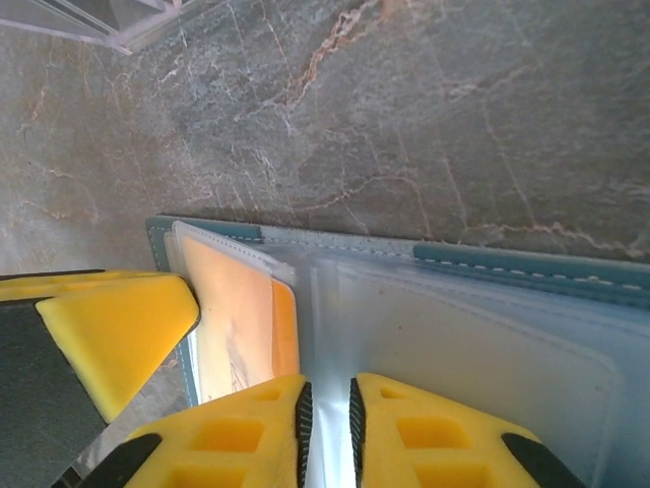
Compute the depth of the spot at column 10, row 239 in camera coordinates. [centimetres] roughly 26.0 cm
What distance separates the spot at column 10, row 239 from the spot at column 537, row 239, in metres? roughly 0.314 m
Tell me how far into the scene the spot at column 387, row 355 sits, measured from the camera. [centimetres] roughly 8.6 cm
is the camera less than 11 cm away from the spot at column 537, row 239 yep
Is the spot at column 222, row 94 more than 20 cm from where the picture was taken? nope
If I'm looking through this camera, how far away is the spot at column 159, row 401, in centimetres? roughly 19.0 cm
